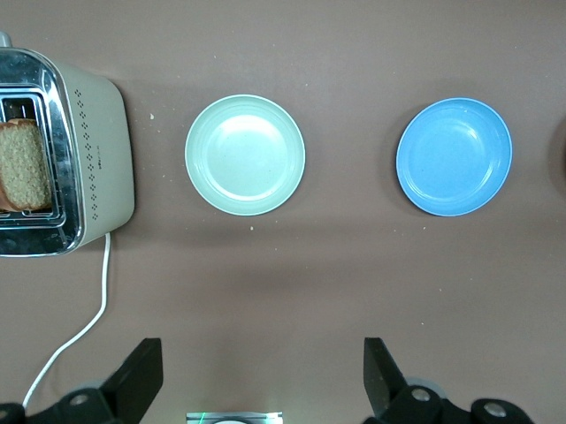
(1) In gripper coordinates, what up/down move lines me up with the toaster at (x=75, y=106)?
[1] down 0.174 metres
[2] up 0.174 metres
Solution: [2] up 0.174 metres
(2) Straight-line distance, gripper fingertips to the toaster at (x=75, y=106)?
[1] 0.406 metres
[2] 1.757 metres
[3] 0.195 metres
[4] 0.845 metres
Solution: [1] 0.406 metres
